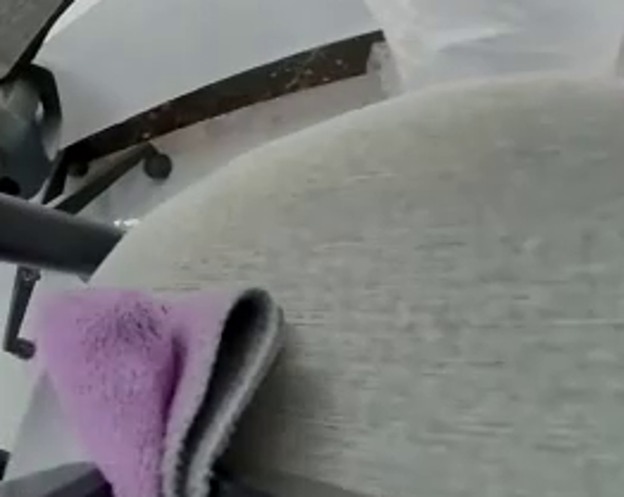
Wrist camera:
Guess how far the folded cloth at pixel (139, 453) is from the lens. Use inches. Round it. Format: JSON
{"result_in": 3}

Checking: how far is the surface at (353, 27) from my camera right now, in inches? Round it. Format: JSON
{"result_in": 27}

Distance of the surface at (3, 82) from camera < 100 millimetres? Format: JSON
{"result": false}

